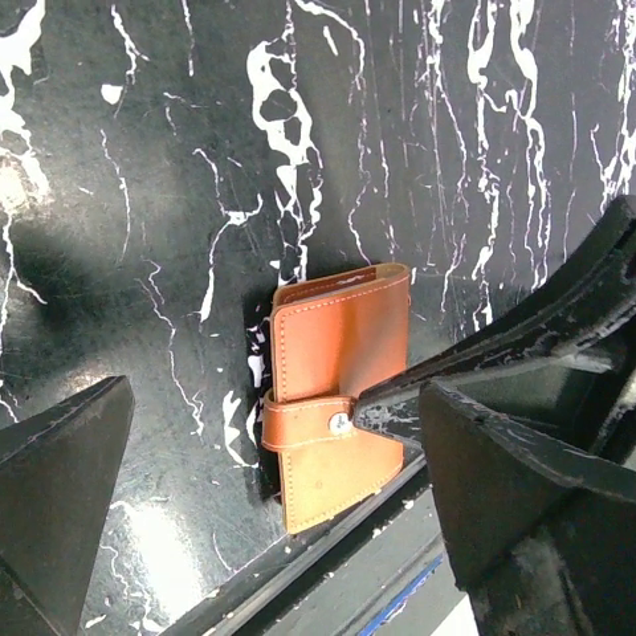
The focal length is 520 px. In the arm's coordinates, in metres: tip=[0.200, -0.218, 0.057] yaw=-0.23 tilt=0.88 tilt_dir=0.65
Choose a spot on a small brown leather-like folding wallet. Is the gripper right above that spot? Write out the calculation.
Small brown leather-like folding wallet: at (338, 327)
Spot straight below the gripper: (188, 350)
Offset right in the image ~ 0.056 m
Offset up in the image ~ 0.005 m
Image right, in the arm's axes = (cos(yaw), sin(yaw)) = (cos(-0.23), sin(-0.23)) = (0.974, -0.228)
Image up, in the arm's axes = (-sin(yaw), cos(yaw)) = (0.228, 0.974)
Move = offset right * image right + offset up * image up = 0.056 * (0.974, -0.228) + 0.005 * (0.228, 0.974) = (0.056, -0.008) m
Target = tip + move = (0.200, -0.218) + (0.056, -0.008) = (0.256, -0.226) m
Length of the move = sqrt(0.056**2 + (-0.008)**2) = 0.057 m
Lined up (within 0.02 m)? 0.057 >= 0.02, so no
